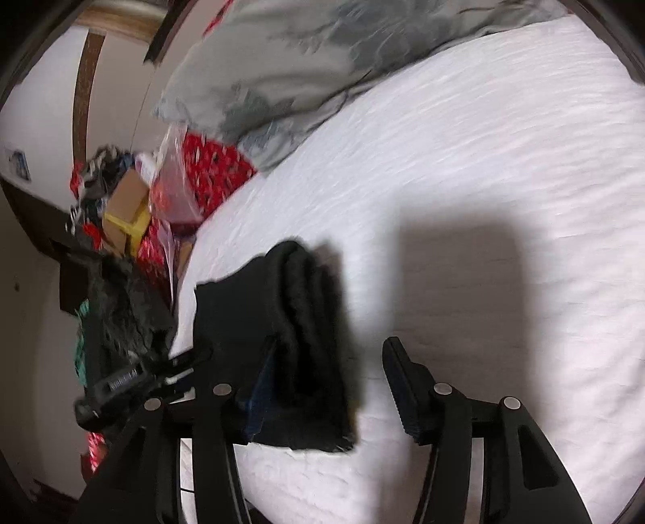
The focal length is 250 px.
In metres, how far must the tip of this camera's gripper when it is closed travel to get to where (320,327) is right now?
0.02

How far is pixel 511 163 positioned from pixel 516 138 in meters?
0.02

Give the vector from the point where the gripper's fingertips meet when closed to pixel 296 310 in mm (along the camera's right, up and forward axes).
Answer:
(-19, 17, 11)

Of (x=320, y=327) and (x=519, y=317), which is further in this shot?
(x=320, y=327)

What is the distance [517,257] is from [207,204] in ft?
2.45

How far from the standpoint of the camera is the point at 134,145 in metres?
0.69

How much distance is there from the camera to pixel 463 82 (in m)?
0.15

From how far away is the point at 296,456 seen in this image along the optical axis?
15.6 cm

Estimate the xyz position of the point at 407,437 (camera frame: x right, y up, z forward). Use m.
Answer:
(0.043, -0.087, 0.109)

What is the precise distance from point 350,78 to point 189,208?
1.835 ft

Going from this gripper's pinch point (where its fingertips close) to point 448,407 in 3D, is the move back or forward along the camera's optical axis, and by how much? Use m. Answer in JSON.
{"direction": "back", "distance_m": 0.064}

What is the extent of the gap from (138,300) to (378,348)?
2.448 feet

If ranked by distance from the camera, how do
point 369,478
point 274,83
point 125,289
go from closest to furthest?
point 369,478
point 274,83
point 125,289

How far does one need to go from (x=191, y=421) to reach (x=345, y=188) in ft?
0.68

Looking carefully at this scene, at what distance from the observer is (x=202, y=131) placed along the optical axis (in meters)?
0.34

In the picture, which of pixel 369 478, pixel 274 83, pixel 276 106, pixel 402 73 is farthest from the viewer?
pixel 276 106

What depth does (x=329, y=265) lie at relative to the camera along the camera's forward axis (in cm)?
19.6

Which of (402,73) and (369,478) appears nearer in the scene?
(369,478)

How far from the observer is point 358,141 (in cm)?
22.9

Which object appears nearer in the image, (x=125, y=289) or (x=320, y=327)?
(x=320, y=327)

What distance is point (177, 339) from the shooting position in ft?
1.74

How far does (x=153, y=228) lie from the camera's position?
0.81 m

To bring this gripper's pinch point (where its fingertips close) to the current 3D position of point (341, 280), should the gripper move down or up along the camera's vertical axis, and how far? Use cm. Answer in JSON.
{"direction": "up", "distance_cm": 3.3}

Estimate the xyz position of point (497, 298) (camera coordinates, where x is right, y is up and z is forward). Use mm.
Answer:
(83, -11, 101)

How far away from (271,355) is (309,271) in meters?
0.06

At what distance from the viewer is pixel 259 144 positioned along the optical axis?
1.251 feet

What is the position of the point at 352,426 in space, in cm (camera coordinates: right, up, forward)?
(1.5, -9.3, 13.3)
